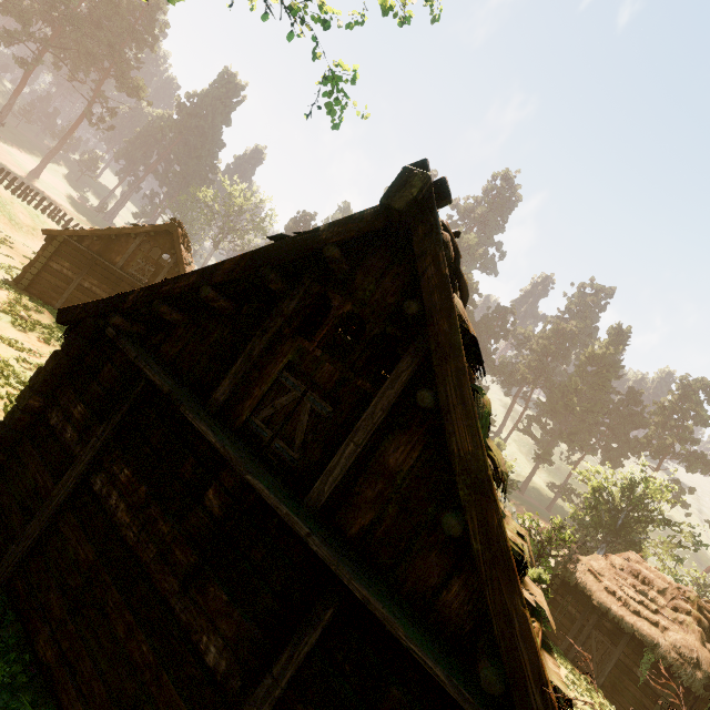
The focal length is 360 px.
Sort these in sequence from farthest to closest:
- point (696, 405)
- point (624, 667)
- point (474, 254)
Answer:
point (474, 254), point (696, 405), point (624, 667)

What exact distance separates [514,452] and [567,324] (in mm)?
30429

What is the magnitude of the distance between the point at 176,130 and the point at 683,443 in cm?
10748

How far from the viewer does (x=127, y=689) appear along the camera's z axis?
4.08 m

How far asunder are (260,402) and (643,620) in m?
22.4

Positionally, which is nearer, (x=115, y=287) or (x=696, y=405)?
(x=115, y=287)

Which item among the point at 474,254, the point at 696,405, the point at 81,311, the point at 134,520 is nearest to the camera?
the point at 134,520

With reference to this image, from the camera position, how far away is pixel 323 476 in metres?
4.27

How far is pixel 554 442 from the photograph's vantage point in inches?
2312

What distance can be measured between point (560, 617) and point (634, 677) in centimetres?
344

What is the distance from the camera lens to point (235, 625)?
3863mm

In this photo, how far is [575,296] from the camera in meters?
71.0

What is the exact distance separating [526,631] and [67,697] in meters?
5.42

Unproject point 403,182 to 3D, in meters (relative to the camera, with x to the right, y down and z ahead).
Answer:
(0.57, -2.05, 4.21)

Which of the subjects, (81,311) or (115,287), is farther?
(115,287)

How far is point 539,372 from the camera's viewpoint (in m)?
65.9

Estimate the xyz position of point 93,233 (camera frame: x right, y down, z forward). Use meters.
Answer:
(-14.53, -6.76, 19.75)

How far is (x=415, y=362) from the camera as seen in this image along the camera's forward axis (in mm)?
4309

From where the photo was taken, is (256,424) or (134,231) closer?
(256,424)

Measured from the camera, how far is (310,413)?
4.78 metres

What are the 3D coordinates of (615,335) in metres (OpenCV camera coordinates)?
(43.74, -3.26, 59.69)

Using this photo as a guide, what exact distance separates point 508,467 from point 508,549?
140ft

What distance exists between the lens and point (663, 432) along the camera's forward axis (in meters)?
56.0
